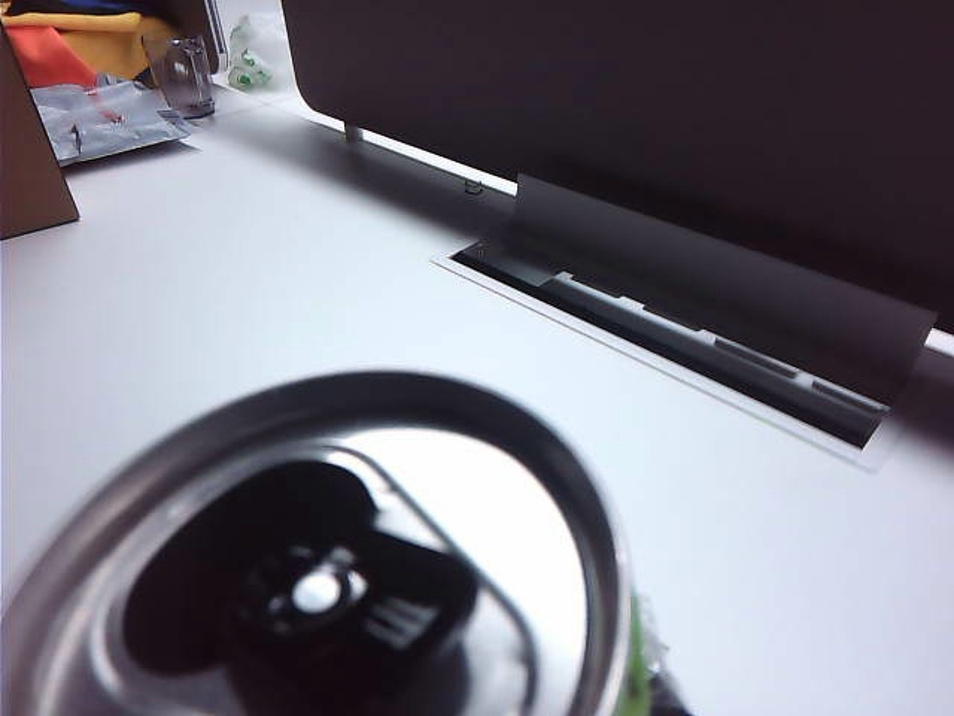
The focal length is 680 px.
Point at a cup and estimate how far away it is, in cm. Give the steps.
Pixel: (176, 58)
Endpoints: (154, 80), (208, 67)
Size in the image = sqrt((208 - 154)**2 + (80 - 67)**2) = 56 px
Physical size ~ 7.6 cm
Depth = focal length * physical size / size in the image = 680 * 7.6 / 56 = 92.3 cm
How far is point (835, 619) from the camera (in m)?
0.34
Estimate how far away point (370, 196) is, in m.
0.74
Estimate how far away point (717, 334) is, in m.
0.53
